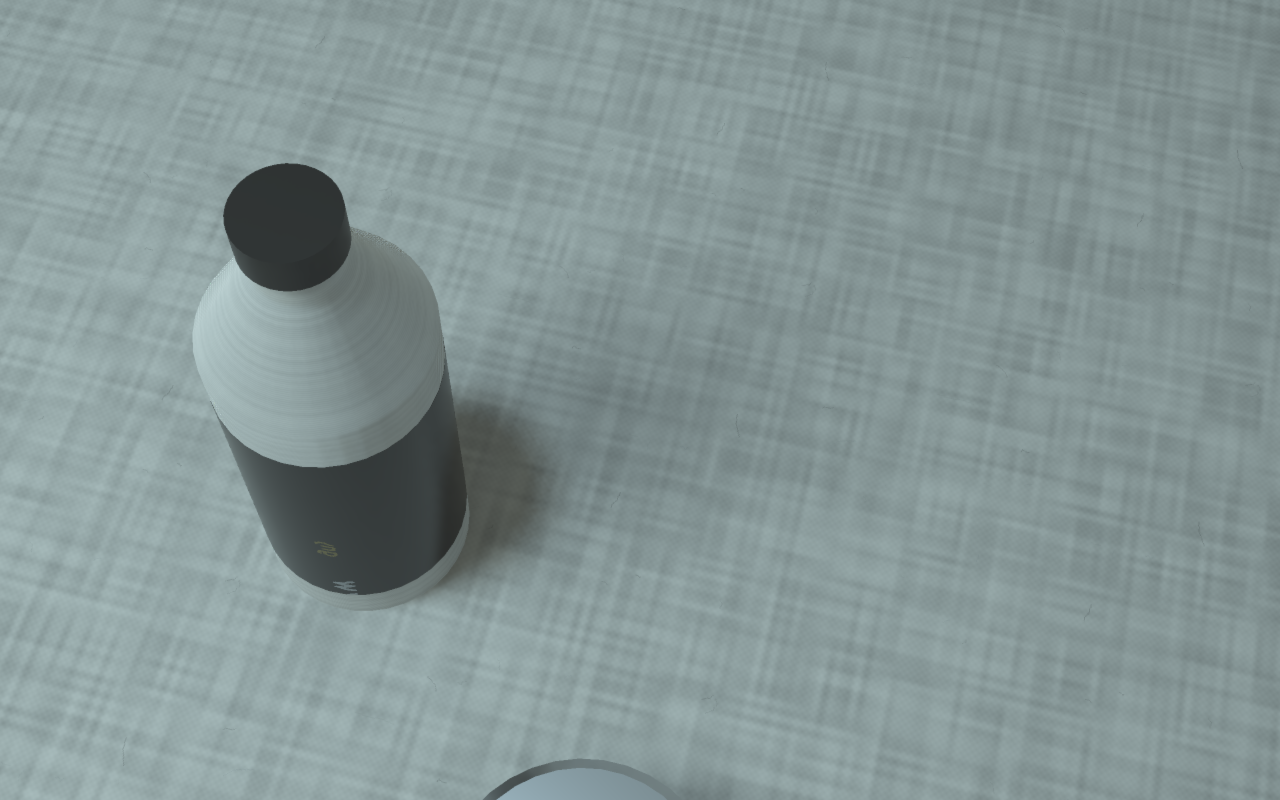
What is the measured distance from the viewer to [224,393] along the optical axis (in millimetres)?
458

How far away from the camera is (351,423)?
1.500 feet

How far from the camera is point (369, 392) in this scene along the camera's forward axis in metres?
0.46

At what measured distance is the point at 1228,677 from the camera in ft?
1.86

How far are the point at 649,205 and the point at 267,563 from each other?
19.8 centimetres

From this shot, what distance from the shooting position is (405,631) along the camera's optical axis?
0.57 meters

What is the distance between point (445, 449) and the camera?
0.52 m

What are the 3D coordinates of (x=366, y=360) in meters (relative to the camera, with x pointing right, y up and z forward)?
(-0.072, 0.010, 0.451)

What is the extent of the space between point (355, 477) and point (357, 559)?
58 millimetres

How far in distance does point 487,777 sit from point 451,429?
11.6 centimetres

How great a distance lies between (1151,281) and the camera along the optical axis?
2.103ft

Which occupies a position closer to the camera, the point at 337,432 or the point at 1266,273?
the point at 337,432

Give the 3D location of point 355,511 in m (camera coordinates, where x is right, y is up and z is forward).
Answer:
(-0.084, -0.033, 0.501)

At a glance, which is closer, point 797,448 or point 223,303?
point 223,303

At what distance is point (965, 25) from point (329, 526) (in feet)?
1.15

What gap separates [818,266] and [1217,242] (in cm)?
15.4

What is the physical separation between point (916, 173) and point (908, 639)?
0.19 m

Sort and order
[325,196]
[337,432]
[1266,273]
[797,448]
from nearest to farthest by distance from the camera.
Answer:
[325,196]
[337,432]
[797,448]
[1266,273]

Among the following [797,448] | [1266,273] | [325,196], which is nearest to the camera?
[325,196]

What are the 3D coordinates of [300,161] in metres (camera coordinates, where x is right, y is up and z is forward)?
(-0.131, 0.092, 0.657)

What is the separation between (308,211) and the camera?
0.42m

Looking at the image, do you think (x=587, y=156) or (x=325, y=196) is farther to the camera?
(x=587, y=156)

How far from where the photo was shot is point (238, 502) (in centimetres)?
58.9
